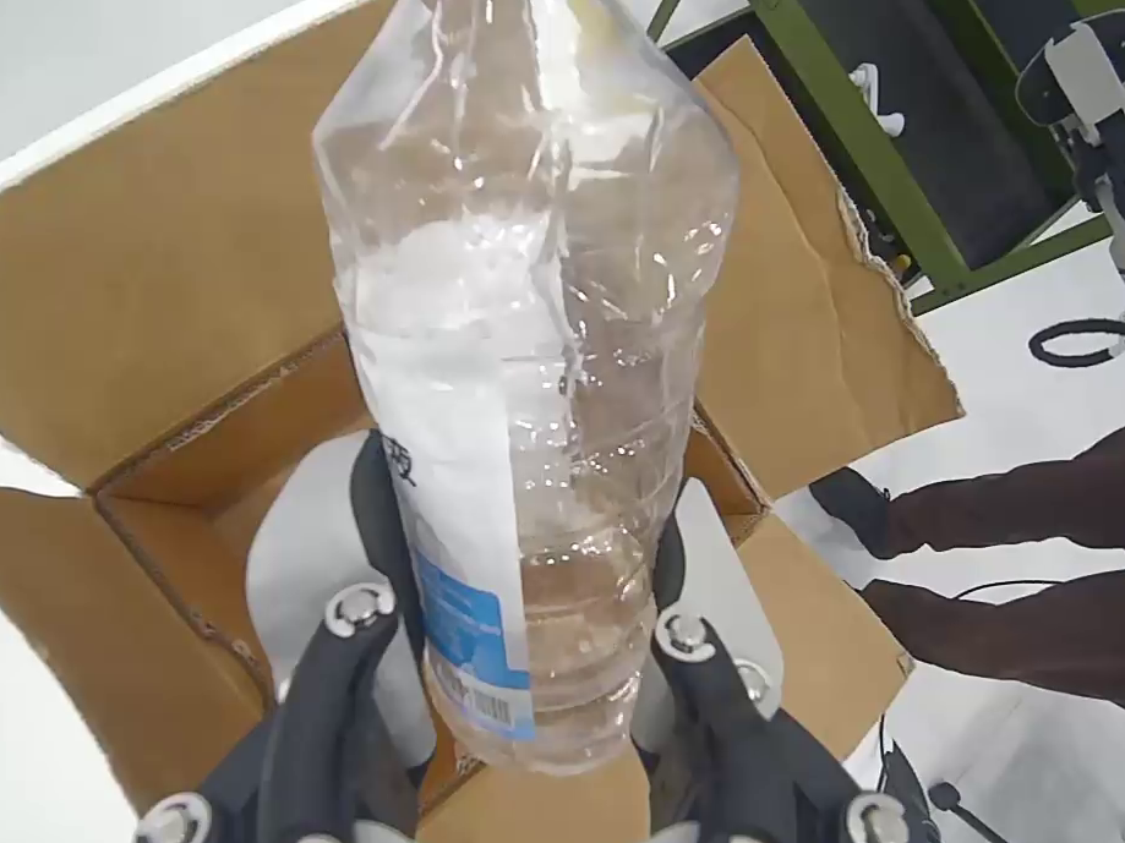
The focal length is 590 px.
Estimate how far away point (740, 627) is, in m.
0.10
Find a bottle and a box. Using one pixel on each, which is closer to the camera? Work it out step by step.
Bottle: pixel (524, 356), depth ~ 8.0 cm
Box: pixel (140, 245), depth ~ 23.2 cm
Depths: 8.0 < 23.2
Closer to the camera: bottle
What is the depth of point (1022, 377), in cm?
145.7
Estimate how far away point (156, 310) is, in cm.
25.0
